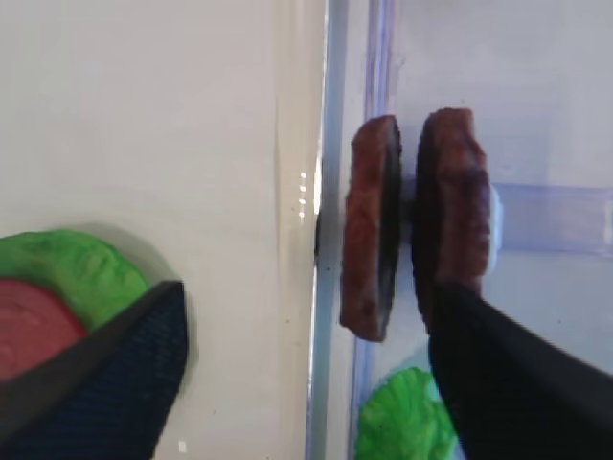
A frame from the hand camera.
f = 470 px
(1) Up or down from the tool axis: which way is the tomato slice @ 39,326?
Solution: Down
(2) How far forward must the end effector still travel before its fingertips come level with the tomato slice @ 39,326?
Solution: ~0.091 m
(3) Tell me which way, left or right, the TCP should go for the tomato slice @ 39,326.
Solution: Left
